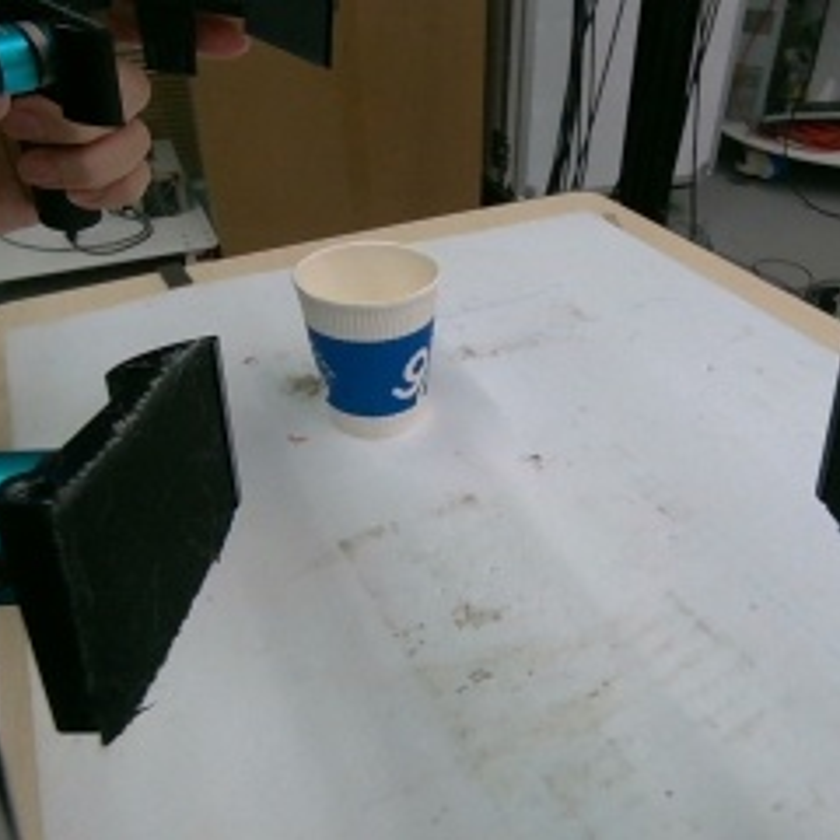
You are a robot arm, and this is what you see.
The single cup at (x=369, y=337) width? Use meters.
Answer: Approximately 0.068m.
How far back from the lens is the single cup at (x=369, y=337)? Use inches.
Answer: Approximately 15.5in.
